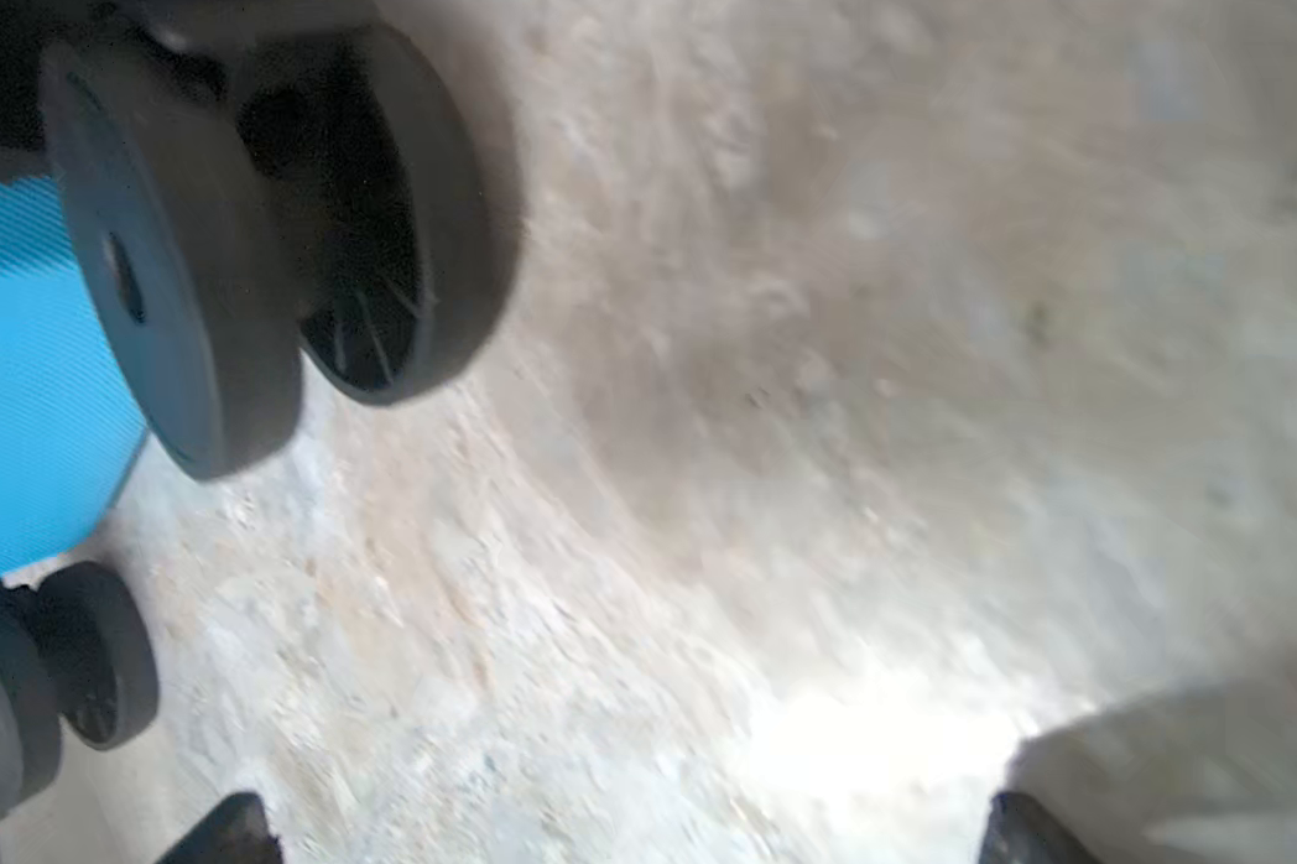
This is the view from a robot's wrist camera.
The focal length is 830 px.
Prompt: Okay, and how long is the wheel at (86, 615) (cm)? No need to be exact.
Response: approx. 5 centimeters

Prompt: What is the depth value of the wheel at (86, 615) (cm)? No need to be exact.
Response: approx. 26 centimeters

